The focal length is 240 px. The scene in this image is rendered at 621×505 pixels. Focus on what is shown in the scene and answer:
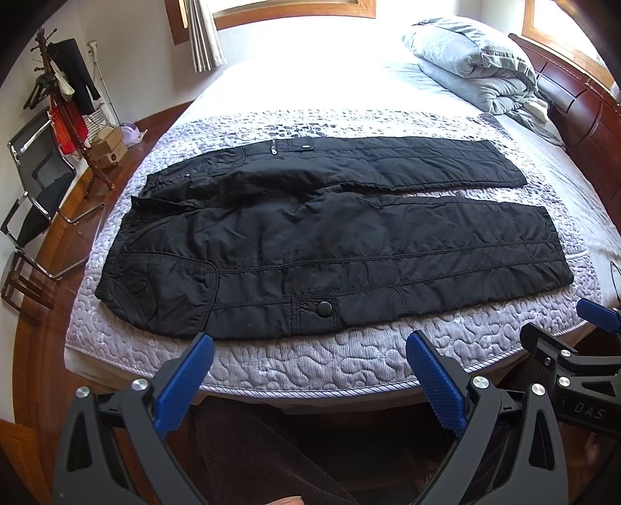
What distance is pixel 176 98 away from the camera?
153.3cm

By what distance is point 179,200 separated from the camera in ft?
1.259

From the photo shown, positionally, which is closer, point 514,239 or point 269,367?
point 269,367

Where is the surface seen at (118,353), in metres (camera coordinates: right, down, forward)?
(-0.303, 0.137, 0.266)

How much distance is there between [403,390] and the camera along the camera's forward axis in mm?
252

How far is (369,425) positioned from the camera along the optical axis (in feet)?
1.952

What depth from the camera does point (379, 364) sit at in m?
0.262

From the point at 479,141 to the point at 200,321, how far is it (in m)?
0.806

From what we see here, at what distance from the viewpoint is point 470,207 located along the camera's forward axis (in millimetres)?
364

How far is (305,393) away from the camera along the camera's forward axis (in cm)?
25.3

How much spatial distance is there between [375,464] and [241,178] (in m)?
0.810

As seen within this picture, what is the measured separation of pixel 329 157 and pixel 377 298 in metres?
0.295

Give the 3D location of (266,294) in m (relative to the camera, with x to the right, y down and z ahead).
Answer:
(-0.057, 0.036, 0.300)

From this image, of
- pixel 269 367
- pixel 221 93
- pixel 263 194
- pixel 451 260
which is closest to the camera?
pixel 269 367

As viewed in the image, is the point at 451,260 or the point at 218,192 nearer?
the point at 451,260

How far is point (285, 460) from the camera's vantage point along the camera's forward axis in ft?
0.722

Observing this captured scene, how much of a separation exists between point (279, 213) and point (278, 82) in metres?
0.867

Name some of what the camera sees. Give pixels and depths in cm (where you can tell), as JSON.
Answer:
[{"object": "chair", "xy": [35, 194]}, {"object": "bed", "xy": [349, 361], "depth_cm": 26.5}, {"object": "coat rack", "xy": [57, 98]}, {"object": "folded grey duvet", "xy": [477, 74]}, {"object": "wooden headboard", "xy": [582, 116]}]
